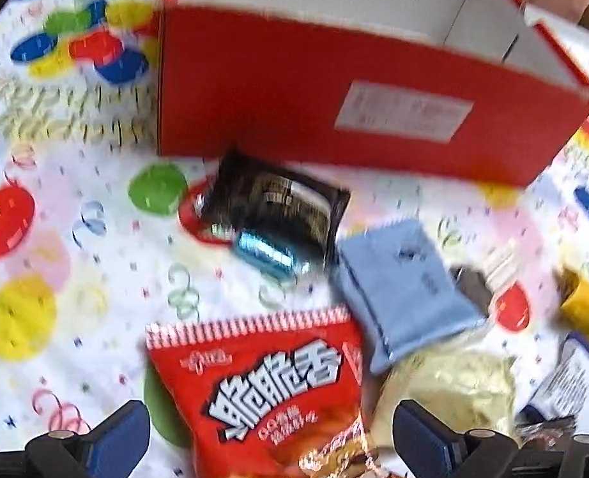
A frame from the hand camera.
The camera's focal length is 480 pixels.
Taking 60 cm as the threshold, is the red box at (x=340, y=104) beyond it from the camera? No
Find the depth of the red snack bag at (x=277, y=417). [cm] 18.4 cm
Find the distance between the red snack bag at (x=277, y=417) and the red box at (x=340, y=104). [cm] 17.2 cm
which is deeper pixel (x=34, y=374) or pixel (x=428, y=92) Pixel (x=428, y=92)
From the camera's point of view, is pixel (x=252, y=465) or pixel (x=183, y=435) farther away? Pixel (x=183, y=435)
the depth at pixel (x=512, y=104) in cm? 27.1 cm
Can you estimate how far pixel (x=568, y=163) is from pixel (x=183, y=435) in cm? 40.9 cm
